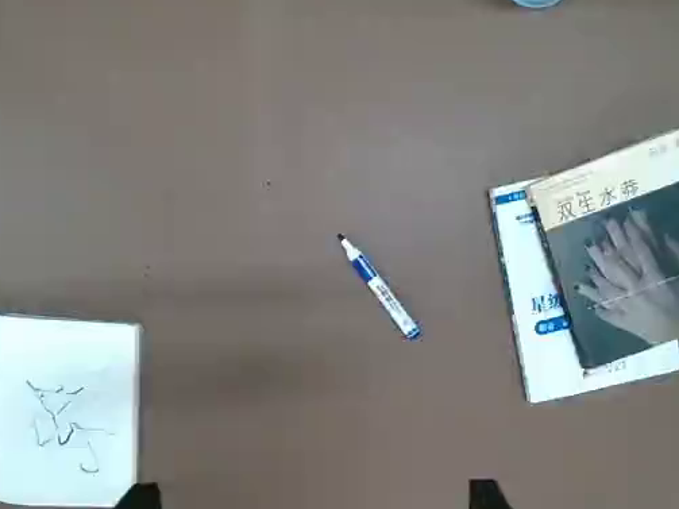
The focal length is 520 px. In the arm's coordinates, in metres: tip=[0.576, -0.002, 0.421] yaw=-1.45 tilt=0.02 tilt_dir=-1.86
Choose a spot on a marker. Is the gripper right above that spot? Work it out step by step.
Marker: pixel (357, 258)
Spot straight below the gripper: (334, 304)
Gap right in the picture ≈ 0.024 m
Gap up in the picture ≈ 0.049 m
Picture right, in the arm's axes = (cos(yaw), sin(yaw)) = (cos(-1.45), sin(-1.45)) = (0.121, -0.993)
Picture up, in the arm's axes = (-sin(yaw), cos(yaw)) = (0.993, 0.121)
Move = gap right · picture right + gap up · picture up = 0.024 · (0.121, -0.993) + 0.049 · (0.993, 0.121) = (0.052, -0.018) m
Goal = tip + move = (0.576, -0.002) + (0.052, -0.018) = (0.628, -0.020) m
Distance to move = √(0.052² + (-0.018)²) = 0.055 m
Lined up (within 0.02 m)? 0.055 ≥ 0.02, so no
